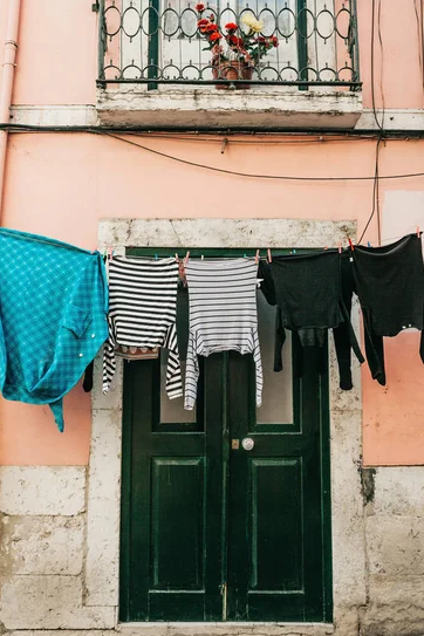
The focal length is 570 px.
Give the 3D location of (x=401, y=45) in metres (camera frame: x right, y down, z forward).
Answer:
(1.48, -2.14, 4.42)

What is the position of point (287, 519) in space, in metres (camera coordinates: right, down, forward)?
(0.55, 1.46, 4.13)

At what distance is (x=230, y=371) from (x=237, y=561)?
53.5 inches

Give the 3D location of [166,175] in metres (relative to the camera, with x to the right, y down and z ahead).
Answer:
(-0.34, -1.09, 4.29)

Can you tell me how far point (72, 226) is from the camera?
4.25 metres

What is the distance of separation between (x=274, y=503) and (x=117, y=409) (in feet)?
4.37

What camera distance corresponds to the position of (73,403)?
413 cm

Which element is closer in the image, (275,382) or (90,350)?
(90,350)

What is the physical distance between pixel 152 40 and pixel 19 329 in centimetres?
253

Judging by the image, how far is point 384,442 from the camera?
4124 millimetres

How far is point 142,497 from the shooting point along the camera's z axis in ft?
13.5

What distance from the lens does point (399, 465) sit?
4.11 metres

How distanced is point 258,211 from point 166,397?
1.56 metres

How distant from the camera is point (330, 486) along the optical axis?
4090mm

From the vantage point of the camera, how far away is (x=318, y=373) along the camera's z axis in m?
4.24

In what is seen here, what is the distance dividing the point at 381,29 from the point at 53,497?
4336mm

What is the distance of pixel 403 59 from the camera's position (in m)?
4.41

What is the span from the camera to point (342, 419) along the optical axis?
4.12 meters

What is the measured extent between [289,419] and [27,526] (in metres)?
2.03
